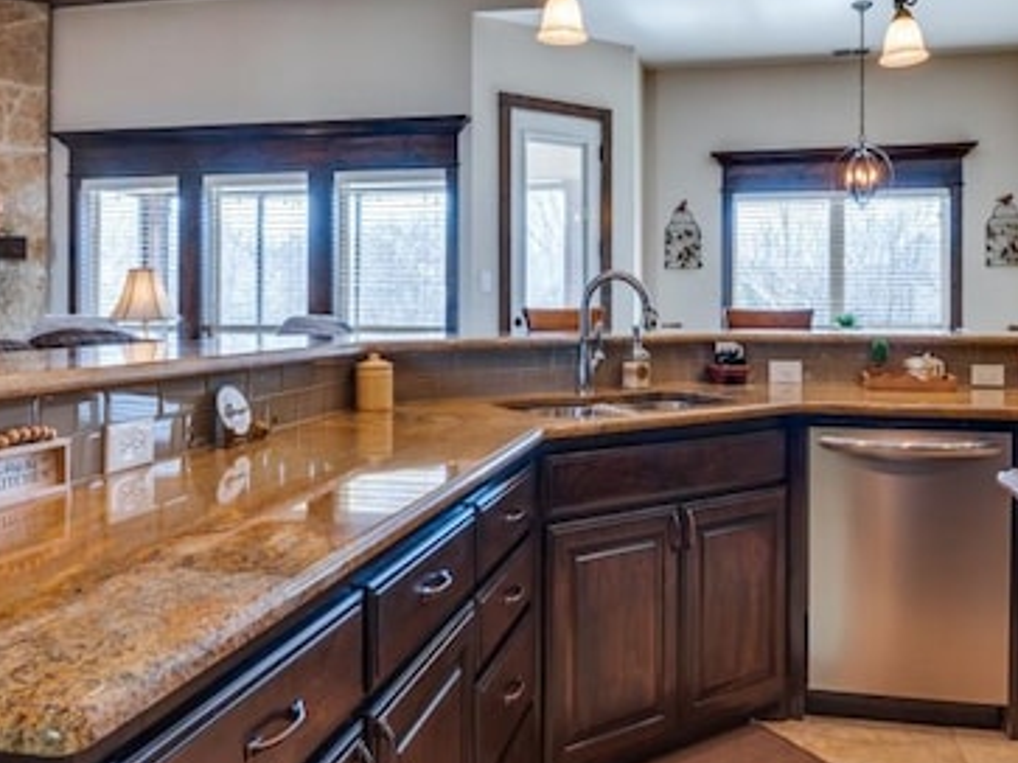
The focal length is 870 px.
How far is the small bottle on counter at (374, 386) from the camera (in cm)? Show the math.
Edge pixels: (374, 351), (374, 412)
Physical size ~ 16.7 cm
Size in pixels = 412 - 351 = 61 px
Depth = focal length * physical size / size in pixels = 870 * 16.7 / 61 = 238.2 cm
